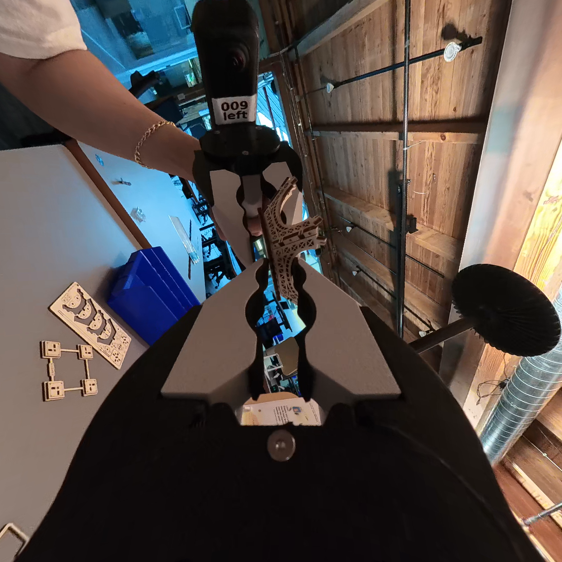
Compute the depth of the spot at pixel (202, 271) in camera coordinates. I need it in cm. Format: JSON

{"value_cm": 141.2}

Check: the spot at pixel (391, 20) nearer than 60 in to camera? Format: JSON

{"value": false}

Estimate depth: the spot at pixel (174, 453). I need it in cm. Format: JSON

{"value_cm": 4.8}

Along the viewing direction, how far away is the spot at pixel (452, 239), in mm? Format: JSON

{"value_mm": 2892}

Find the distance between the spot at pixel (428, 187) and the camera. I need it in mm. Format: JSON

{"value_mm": 2941}

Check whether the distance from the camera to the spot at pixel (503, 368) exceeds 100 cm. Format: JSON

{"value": true}

